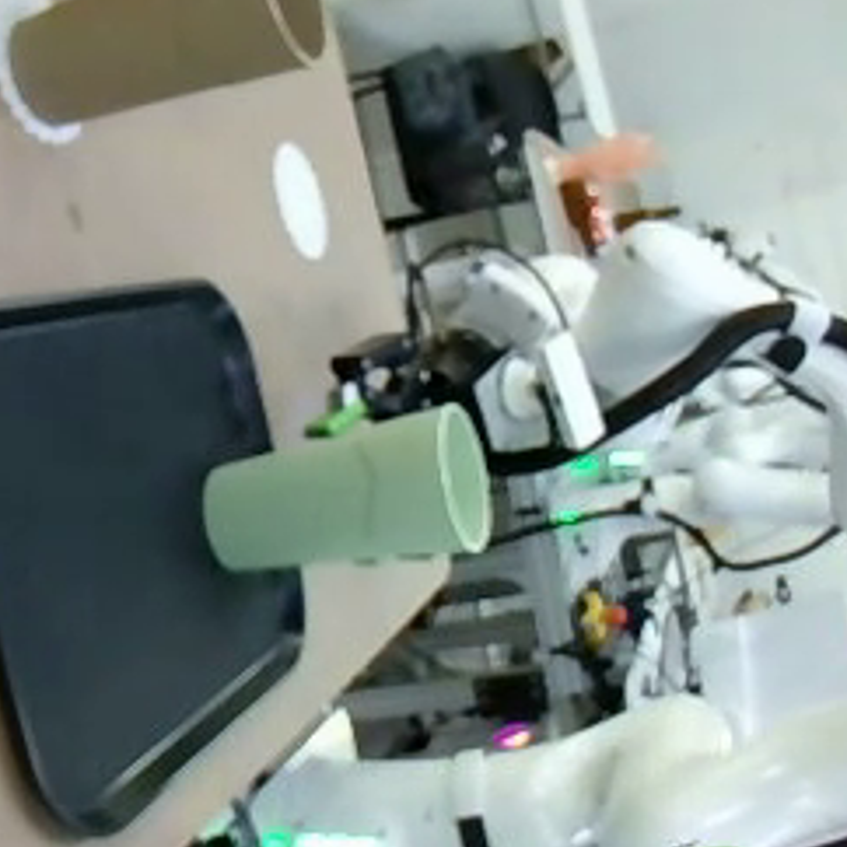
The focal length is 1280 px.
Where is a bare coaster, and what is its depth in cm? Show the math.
Pixel: (299, 201)
Edges: (286, 144), (314, 256)
Span in the image = sqrt((314 - 286)**2 + (256 - 144)**2) = 115 px
Actual span ~ 9.4 cm
Distance = focal length * actual span / span in the image = 1280 * 9.4 / 115 = 104.6 cm
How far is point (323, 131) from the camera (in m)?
1.121
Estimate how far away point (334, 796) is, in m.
1.129
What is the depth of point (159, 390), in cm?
75.0
